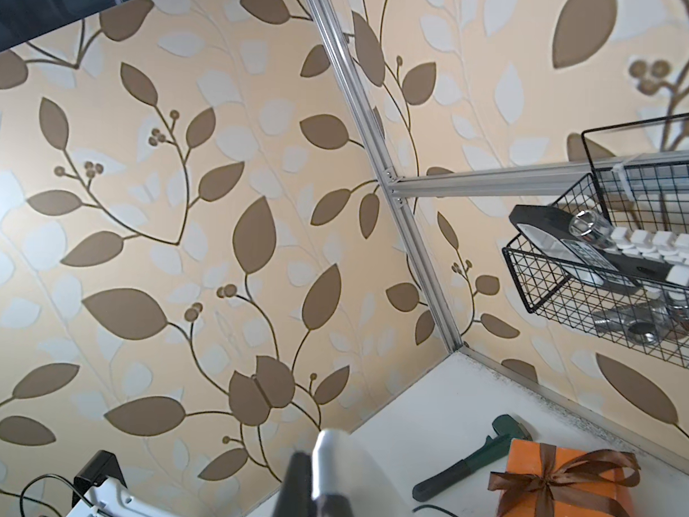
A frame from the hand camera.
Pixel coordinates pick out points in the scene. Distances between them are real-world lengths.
- So how far is pixel (364, 68) from pixel (452, 142)? Use a full sentence.
- In the real scene, pixel (364, 68) and pixel (452, 142) are separated by 25.7 cm, point to point.
- So how far is pixel (612, 67) from pixel (515, 141)? Use a full sentence.
- In the real scene, pixel (612, 67) and pixel (515, 141) are separated by 15.5 cm, point to point.
- So how far is pixel (413, 331) from pixel (143, 186)? Use a full sentence.
- In the real scene, pixel (413, 331) and pixel (143, 186) are separated by 72.9 cm, point to point.
- Which object, pixel (364, 68) or pixel (452, 142), has more distance to the camera? Use a full sentence.
- Between pixel (364, 68) and pixel (452, 142), the one lying at greater depth is pixel (364, 68).
- Could you check which is nearer to the camera, pixel (143, 186) or pixel (515, 141)? Use a full sentence.
- Out of pixel (143, 186) and pixel (515, 141), closest to the camera is pixel (515, 141).
- Which is at a greater distance from the camera, pixel (413, 331) or pixel (612, 67)? Use a full sentence.
- Checking pixel (413, 331) against pixel (612, 67), the farther from the camera turns out to be pixel (413, 331).
- What's the distance to pixel (26, 327) from the camera position? Use a full sentence.
- In camera coordinates, pixel (26, 327) has a depth of 67.4 cm.
